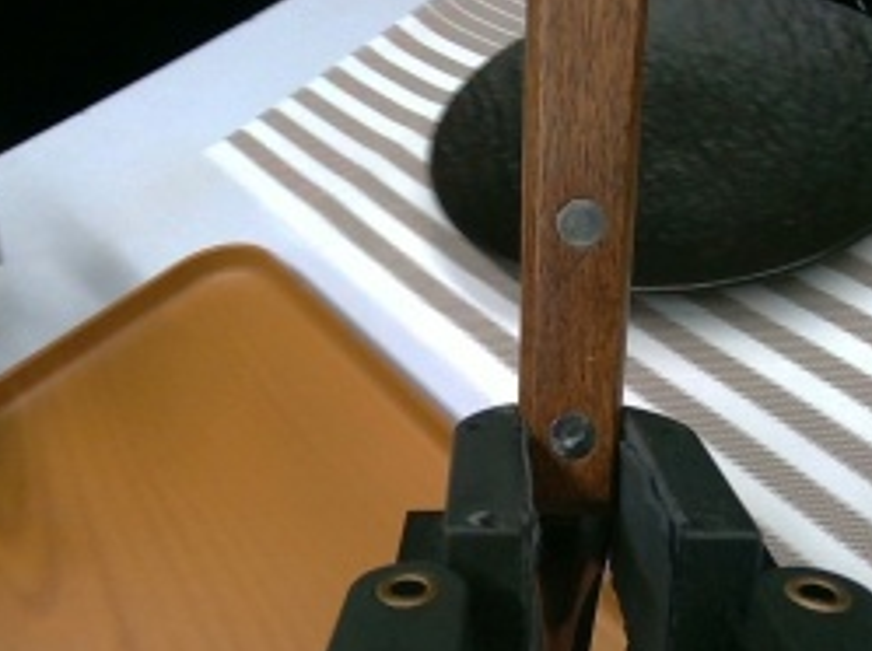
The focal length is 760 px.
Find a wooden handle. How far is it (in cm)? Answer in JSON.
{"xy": [583, 40], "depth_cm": 8.3}
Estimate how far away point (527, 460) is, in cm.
8.5
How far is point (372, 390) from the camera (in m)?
0.288
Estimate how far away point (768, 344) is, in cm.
27.1
